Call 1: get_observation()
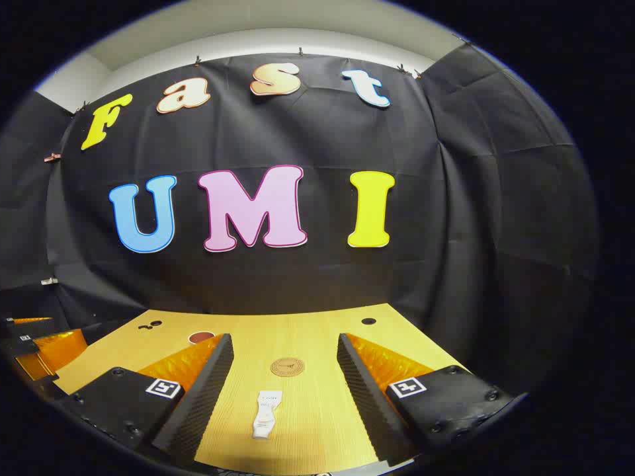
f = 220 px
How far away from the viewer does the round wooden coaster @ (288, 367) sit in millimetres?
464
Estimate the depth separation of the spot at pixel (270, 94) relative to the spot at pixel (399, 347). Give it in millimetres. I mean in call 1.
106
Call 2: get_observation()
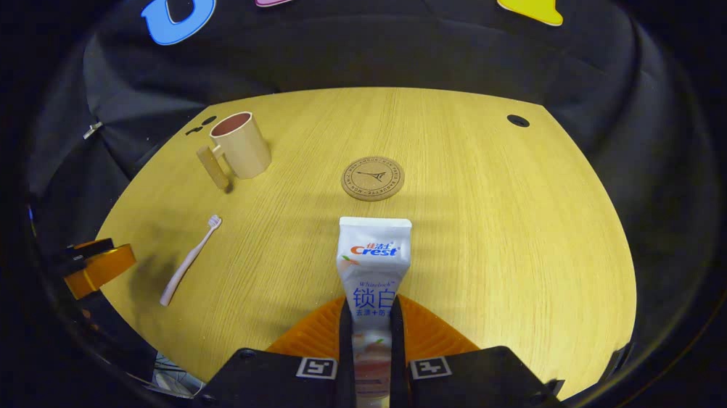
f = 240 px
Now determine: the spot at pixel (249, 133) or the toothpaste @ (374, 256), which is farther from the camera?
spot at pixel (249, 133)
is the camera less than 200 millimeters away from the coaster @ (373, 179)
No
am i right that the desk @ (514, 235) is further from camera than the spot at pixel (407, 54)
No
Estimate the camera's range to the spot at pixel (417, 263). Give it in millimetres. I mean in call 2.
256
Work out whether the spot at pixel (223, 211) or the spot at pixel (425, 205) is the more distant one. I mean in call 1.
spot at pixel (425, 205)
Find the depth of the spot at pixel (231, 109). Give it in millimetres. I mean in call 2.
604
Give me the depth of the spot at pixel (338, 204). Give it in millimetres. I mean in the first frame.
746
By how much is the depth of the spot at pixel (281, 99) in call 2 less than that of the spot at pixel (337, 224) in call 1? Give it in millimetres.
177
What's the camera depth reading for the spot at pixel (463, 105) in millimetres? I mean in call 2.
475
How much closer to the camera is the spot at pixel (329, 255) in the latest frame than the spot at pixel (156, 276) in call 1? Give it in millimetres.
397
